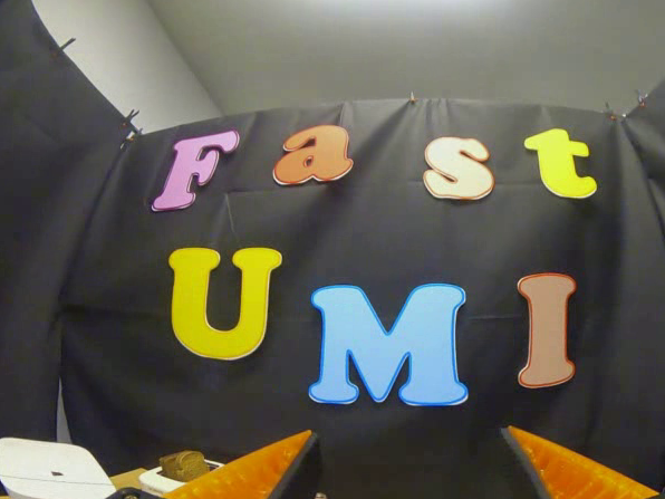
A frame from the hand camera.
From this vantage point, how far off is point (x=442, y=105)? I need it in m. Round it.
roughly 1.03 meters
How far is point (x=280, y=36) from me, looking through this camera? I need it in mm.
roughly 1922 millimeters
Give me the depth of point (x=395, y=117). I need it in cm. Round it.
roughly 102 centimeters
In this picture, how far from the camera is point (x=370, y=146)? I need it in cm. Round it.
roughly 97 centimeters
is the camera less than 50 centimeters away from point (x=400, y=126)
no
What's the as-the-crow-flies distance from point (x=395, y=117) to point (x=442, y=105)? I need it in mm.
roughly 167 millimeters
